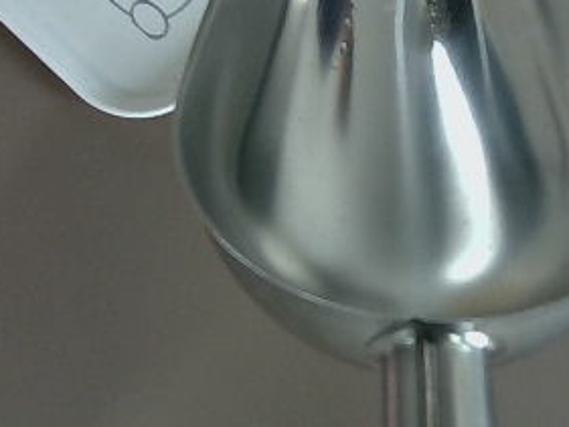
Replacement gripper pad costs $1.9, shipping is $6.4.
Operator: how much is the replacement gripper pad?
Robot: The replacement gripper pad costs $1.9.
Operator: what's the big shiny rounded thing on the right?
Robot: Metal bowl-shaped pan or scoop
Operator: distance from camera to the scoop pan located at (424, 106), in millimetres?
Robot: around 144 mm
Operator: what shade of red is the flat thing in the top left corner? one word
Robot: White
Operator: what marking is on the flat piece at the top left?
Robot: Thin dark outline drawing with loops
Operator: Pixel (84, 177) is further than pixel (217, 106) by how much, in millimetres?
Robot: around 244 mm
